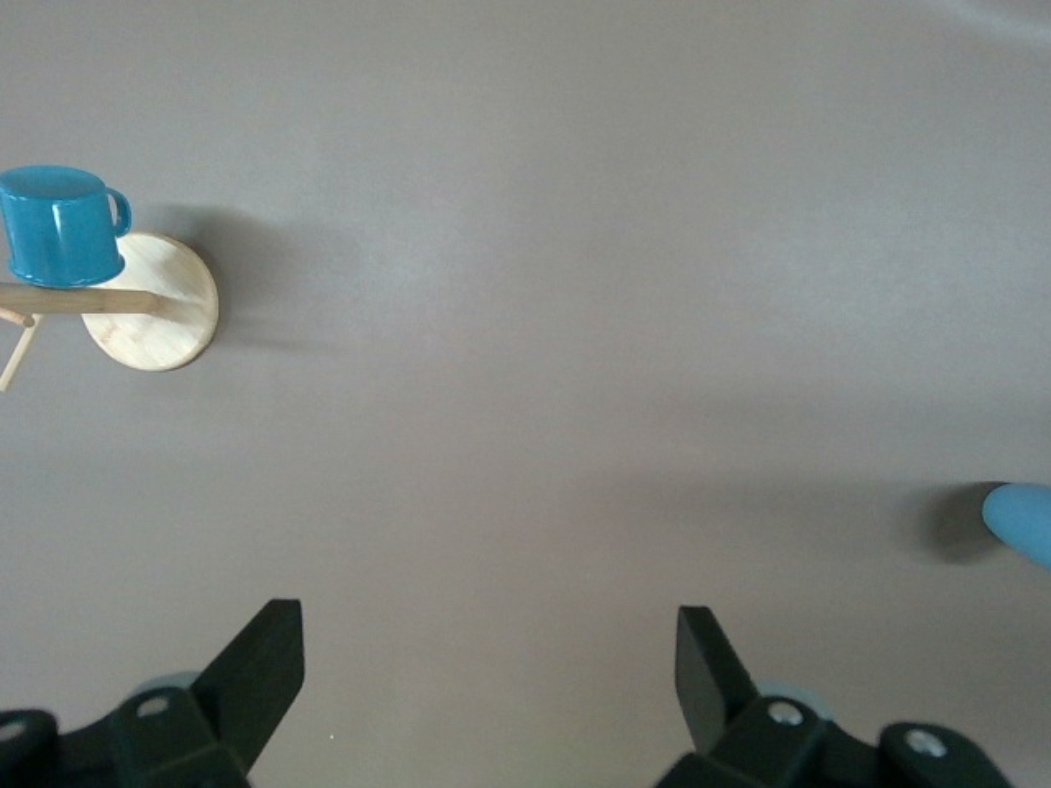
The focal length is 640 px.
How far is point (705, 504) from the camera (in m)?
0.631
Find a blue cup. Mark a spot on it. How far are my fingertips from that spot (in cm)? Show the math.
Where the fingertips would meet: at (490, 641), depth ≈ 16.4 cm
Blue cup: at (63, 230), depth ≈ 46.2 cm
Forward = object depth - fingertip depth = 46.2 - 16.4 = 29.8 cm
Right of the fingertips ≈ -33.2 cm
Down from the fingertips ≈ -18.7 cm
Straight-line distance = sqrt(forward^2 + right^2 + down^2) = sqrt(29.8^2 + (-33.2)^2 + (-18.7)^2) = 48.4 cm
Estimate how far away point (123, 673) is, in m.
0.669
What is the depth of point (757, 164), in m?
0.586
